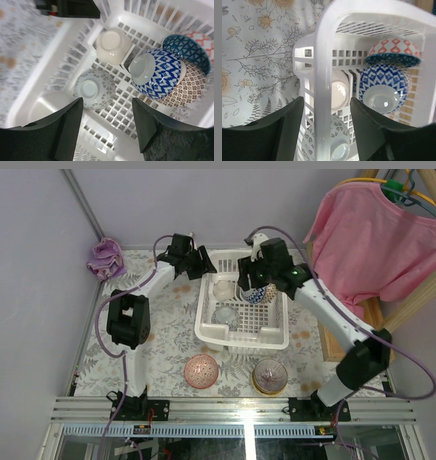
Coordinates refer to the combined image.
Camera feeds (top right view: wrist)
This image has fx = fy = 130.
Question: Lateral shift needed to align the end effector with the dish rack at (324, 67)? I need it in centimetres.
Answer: 0.1 left

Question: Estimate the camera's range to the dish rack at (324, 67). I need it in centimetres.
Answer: 10.8

